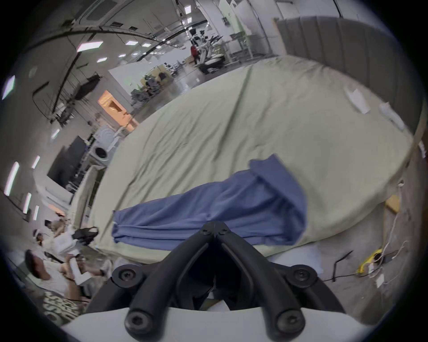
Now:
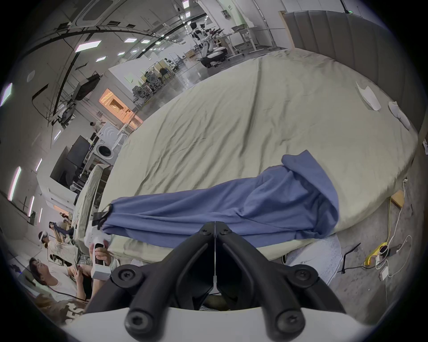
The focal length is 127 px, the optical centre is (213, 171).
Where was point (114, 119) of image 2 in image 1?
[112, 121]
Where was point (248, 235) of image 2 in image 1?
hidden
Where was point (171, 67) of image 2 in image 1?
[170, 72]
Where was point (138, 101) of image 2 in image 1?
[136, 105]
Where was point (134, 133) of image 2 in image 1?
[128, 136]
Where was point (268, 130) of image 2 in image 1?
[243, 136]
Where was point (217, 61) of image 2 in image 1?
[214, 68]
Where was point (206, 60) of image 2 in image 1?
[204, 67]
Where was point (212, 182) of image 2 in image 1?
[187, 186]
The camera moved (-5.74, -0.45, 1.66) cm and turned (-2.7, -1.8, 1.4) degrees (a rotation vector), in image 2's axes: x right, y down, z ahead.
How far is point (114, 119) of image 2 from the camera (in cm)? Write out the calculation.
Same point in image 1: (112, 121)
Lens distortion: too large to triangulate
Estimated depth ≈ 546.2 cm
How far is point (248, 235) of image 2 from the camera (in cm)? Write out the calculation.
Same point in image 1: hidden, so can't triangulate
Estimated depth ≈ 19.5 cm
